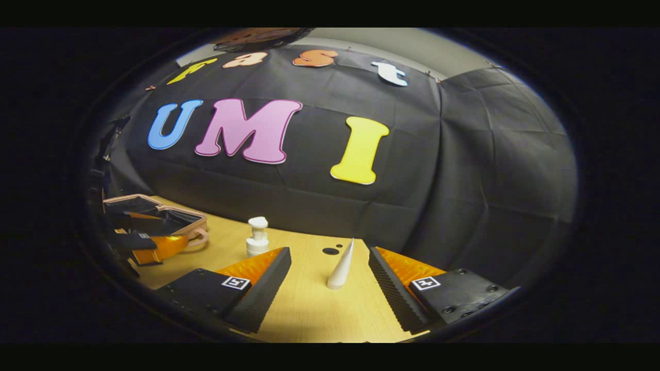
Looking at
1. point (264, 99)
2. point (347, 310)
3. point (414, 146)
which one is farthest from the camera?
point (414, 146)

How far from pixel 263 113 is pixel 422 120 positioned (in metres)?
0.646

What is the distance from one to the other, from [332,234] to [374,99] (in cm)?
63.2

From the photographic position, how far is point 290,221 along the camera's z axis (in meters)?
0.563

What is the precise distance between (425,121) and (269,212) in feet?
2.588

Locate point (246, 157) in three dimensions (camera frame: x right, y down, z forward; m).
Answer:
(-0.289, -0.156, 0.460)

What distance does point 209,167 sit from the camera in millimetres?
445

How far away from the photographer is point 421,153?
21.38 inches

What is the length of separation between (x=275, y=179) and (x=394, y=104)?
0.572 meters

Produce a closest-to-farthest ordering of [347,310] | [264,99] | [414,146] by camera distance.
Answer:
[347,310]
[264,99]
[414,146]

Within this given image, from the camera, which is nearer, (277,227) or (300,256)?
(300,256)

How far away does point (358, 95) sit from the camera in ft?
1.467

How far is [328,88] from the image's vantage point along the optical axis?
426mm

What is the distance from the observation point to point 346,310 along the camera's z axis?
22.0 centimetres

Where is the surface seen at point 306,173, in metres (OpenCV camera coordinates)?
(-0.081, -0.092, 0.509)

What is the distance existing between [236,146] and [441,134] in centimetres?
87.9

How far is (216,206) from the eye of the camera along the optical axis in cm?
50.9

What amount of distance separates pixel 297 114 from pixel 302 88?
137 millimetres

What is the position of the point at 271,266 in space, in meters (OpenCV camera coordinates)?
(-0.044, 0.058, 0.099)

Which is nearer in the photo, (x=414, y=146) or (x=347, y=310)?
(x=347, y=310)

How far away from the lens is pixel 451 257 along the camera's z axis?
470 mm

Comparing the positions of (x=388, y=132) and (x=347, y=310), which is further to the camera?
(x=388, y=132)

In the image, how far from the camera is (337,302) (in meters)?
0.245
